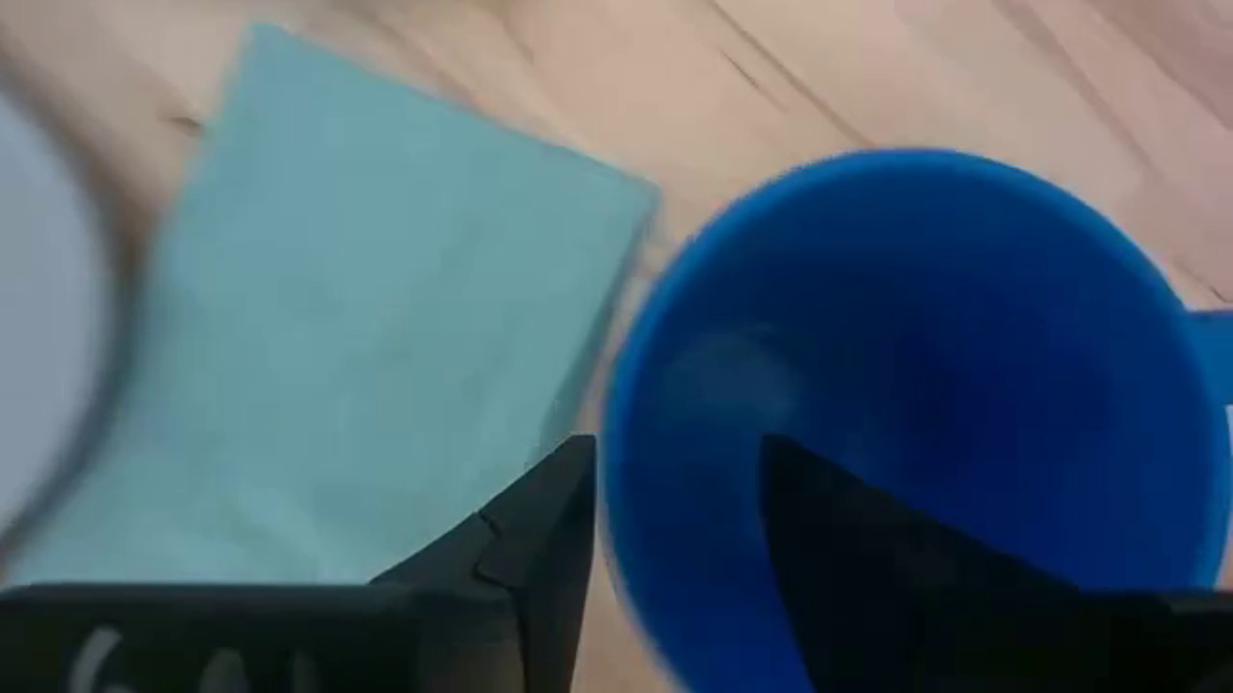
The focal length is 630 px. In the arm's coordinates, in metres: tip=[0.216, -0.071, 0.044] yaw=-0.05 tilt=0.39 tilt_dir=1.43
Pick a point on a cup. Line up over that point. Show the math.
Cup: at (906, 385)
Spot straight below the gripper: (651, 429)
Error right in the image: about 0.063 m
Error up in the image: about 0.011 m
Image right, in the arm's axes = (cos(yaw), sin(yaw)) = (cos(-0.05), sin(-0.05)) = (0.999, -0.050)
Image up, in the arm's axes = (-sin(yaw), cos(yaw)) = (0.050, 0.999)
Move = error right * image right + error up * image up = 0.063 * (0.999, -0.050) + 0.011 * (0.050, 0.999) = (0.063, 0.008) m
Target = tip + move = (0.216, -0.071) + (0.063, 0.008) = (0.279, -0.063) m
Length of the move = sqrt(0.063^2 + 0.008^2) = 0.064 m
Already lined up (within 0.02 m)? 0.064 >= 0.02, so no
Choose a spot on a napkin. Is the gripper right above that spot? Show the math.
Napkin: at (347, 330)
Spot straight below the gripper: (651, 429)
Error right in the image: about -0.082 m
Error up in the image: about 0.026 m
Image right, in the arm's axes = (cos(yaw), sin(yaw)) = (cos(-0.05), sin(-0.05)) = (0.999, -0.050)
Image up, in the arm's axes = (-sin(yaw), cos(yaw)) = (0.050, 0.999)
Move = error right * image right + error up * image up = -0.082 * (0.999, -0.050) + 0.026 * (0.050, 0.999) = (-0.081, 0.030) m
Target = tip + move = (0.216, -0.071) + (-0.081, 0.030) = (0.135, -0.041) m
Length of the move = sqrt((-0.081)^2 + 0.030^2) = 0.086 m
Lined up (within 0.02 m)? 0.086 >= 0.02, so no
